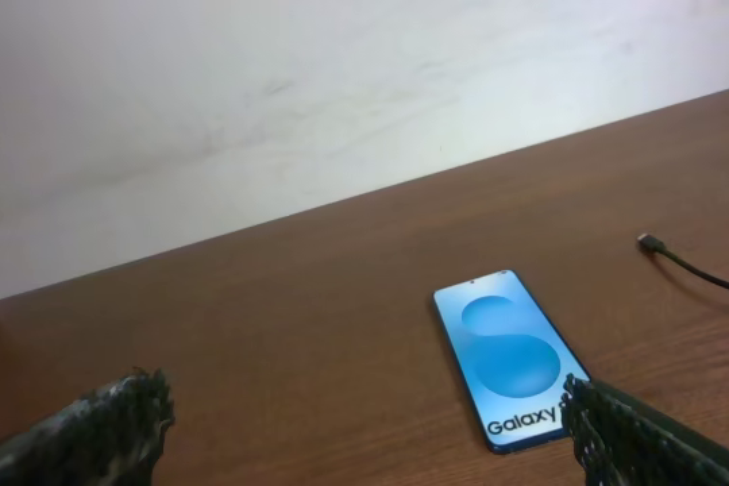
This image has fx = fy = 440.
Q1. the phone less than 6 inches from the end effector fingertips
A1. No.

